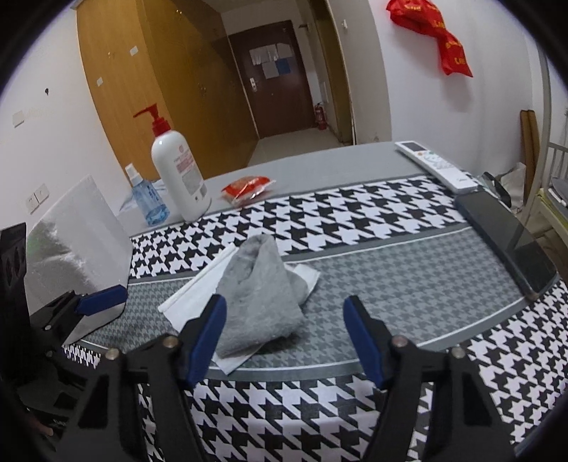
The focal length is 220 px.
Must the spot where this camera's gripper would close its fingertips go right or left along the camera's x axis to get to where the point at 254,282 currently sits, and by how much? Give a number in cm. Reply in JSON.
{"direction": "left", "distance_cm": 2.6}

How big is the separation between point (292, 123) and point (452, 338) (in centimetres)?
383.5

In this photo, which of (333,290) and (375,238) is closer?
(333,290)

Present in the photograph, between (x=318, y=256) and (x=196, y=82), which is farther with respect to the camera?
(x=196, y=82)

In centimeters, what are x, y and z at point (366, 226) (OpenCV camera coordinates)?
(9.1, -1.7, 22.8)

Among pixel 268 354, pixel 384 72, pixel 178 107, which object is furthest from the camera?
pixel 178 107

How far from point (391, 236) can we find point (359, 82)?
1605mm

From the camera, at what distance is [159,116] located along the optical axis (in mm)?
1045

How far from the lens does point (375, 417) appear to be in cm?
9.6

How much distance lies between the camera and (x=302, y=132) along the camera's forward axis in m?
3.27

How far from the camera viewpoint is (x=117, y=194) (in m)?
1.22

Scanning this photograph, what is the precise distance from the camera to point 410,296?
154mm

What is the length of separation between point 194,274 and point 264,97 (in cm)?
370.4

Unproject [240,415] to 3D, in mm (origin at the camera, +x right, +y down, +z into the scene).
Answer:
(-31, 124, 116)

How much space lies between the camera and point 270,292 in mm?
154

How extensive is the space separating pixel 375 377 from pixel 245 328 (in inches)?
3.97

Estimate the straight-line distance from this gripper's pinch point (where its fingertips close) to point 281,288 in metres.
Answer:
0.02

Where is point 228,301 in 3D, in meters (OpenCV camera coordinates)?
(-0.045, 0.047, 0.166)

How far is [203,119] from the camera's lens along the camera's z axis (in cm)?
152.0

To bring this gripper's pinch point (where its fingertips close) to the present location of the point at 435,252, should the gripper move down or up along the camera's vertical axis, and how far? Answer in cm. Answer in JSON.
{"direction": "up", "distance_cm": 2.6}

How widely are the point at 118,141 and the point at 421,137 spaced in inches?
80.08

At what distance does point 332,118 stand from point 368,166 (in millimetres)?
2814

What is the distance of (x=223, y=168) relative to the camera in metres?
1.86

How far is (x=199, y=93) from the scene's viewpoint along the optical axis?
144.5 centimetres

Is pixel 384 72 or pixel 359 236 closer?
pixel 359 236

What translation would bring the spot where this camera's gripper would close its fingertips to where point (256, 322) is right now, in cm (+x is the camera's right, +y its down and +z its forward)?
(-2.1, 1.9, 1.3)

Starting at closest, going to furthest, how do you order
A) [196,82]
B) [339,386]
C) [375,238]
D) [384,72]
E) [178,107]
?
1. [339,386]
2. [375,238]
3. [384,72]
4. [178,107]
5. [196,82]
